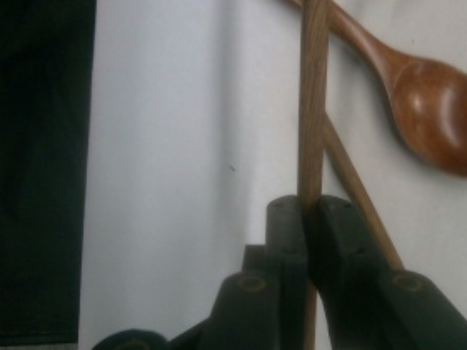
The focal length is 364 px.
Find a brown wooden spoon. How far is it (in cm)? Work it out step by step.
Position in the image: (444, 114)
Edges: (394, 126), (438, 61)
Size in pixels = √((438 − 394)² + (126 − 61)²) = 78 px
Physical size ≈ 3.2 cm
Depth = focal length × physical size ÷ size in pixels = 364 × 3.2 ÷ 78 = 14.9 cm
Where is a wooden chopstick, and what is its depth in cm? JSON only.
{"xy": [312, 125], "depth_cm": 8.6}
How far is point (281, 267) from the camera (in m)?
0.073
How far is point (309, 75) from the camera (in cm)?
8.2
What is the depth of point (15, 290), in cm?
22.7
